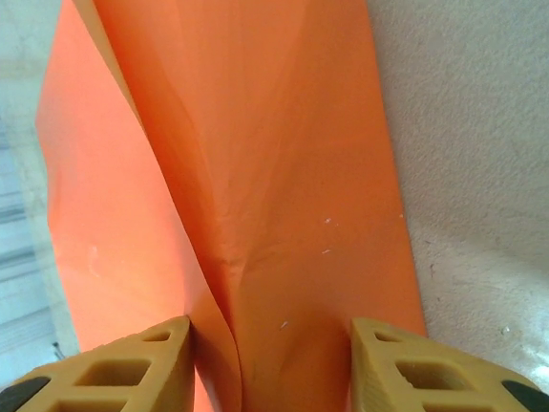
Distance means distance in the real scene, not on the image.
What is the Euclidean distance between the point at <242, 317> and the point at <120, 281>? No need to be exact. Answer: approximately 6 cm
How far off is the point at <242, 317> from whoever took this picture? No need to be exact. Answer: approximately 8 cm
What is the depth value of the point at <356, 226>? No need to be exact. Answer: approximately 10 cm
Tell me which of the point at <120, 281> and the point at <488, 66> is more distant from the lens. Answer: the point at <120, 281>
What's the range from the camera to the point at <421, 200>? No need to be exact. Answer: approximately 11 cm
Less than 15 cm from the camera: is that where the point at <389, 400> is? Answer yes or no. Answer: yes
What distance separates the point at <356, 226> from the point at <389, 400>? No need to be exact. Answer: approximately 5 cm
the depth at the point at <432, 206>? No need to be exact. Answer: approximately 11 cm
